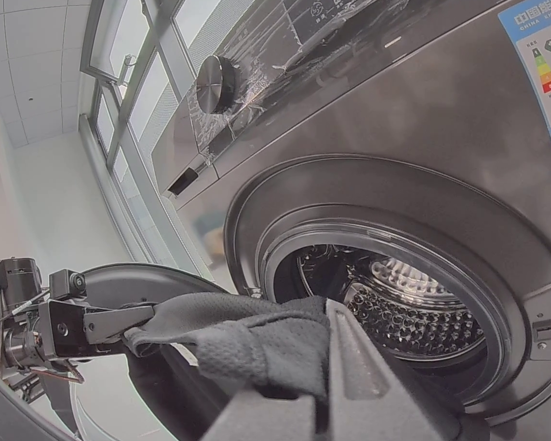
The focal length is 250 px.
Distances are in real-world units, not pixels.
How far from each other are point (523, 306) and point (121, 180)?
4.23 metres

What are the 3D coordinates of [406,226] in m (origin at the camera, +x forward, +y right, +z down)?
(0.184, 0.104, 0.007)

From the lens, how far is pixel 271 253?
315 mm

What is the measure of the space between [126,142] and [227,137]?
2.84 m

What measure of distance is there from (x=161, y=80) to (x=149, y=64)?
22.3 cm

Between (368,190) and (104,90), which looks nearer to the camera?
(368,190)

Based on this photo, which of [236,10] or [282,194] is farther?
[236,10]

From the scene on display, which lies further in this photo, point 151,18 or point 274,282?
point 151,18

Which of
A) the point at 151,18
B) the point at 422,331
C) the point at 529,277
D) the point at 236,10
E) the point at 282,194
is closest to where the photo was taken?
the point at 529,277

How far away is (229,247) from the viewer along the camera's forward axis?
15.07 inches

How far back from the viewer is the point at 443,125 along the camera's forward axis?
0.399 feet

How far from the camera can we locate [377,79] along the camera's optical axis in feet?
0.44

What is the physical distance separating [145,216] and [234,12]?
2.98 meters

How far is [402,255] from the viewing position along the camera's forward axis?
191mm

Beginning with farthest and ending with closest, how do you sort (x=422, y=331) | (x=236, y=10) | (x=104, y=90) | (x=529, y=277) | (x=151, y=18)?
(x=104, y=90) > (x=151, y=18) > (x=236, y=10) > (x=422, y=331) > (x=529, y=277)

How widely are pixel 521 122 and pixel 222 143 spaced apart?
0.26m

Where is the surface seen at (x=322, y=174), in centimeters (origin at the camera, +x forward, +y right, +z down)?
(21.0, 4.0, -3.9)

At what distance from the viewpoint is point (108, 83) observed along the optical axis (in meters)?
2.39

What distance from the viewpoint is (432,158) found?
0.14 metres

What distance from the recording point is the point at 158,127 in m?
2.00

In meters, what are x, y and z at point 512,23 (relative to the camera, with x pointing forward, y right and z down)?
(0.066, 0.121, -0.097)

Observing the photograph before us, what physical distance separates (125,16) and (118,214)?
8.867 ft

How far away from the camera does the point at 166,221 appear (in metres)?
2.58
